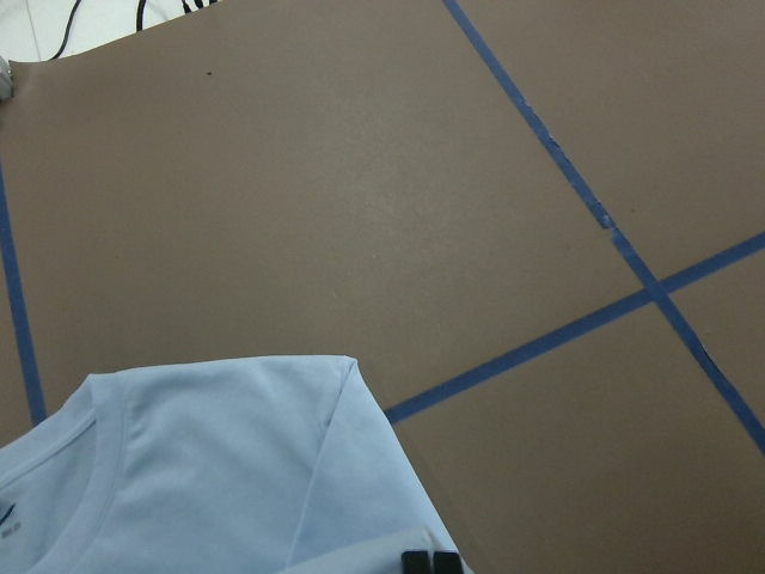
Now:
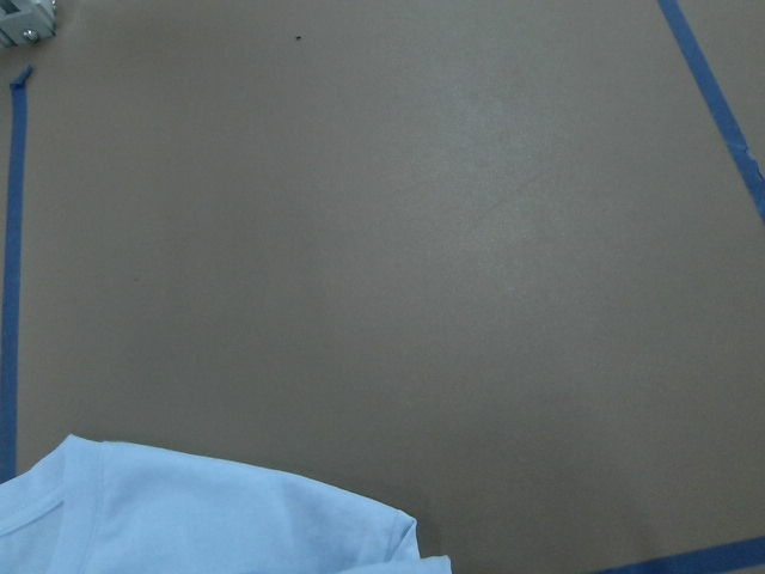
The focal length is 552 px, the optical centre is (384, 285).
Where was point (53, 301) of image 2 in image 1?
[54, 287]
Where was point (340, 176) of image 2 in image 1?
[259, 159]
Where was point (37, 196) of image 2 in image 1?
[23, 217]
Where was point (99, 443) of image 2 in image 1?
[115, 373]
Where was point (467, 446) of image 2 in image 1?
[384, 309]
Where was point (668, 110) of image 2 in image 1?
[473, 79]
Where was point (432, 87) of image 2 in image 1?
[313, 91]
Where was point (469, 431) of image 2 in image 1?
[382, 300]
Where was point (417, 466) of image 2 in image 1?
[353, 330]
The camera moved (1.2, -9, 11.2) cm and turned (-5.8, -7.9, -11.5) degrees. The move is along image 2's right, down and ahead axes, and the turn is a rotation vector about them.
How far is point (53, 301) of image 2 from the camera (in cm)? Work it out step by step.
In image 1: (54, 287)
Lens distortion: small
Without the rotation = (54, 287) rotated by (5.8, 7.9, 11.5) degrees = (158, 178)
Shift in y = 178 - 301 = -123 px
Pixels from centre = 178 - 285 = -107 px
Depth = (focal length * move down - pixels from centre * move ahead) / shift = (552 * (-9) - (-107) * 11.2) / (-123) = (-4968 - (-1198.4)) / (-123) = -3769.6 / (-123) = 30.6 cm
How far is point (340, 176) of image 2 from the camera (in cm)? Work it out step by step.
In image 1: (259, 159)
Lens distortion: small
Without the rotation = (259, 159) rotated by (5.8, 7.9, 11.5) degrees = (367, 86)
Shift in y = 86 - 176 = -90 px
Pixels from centre = 86 - 285 = -199 px
Depth = (focal length * move down - pixels from centre * move ahead) / shift = (552 * (-9) - (-199) * 11.2) / (-90) = (-4968 - (-2228.8)) / (-90) = -2739.2 / (-90) = 30.4 cm
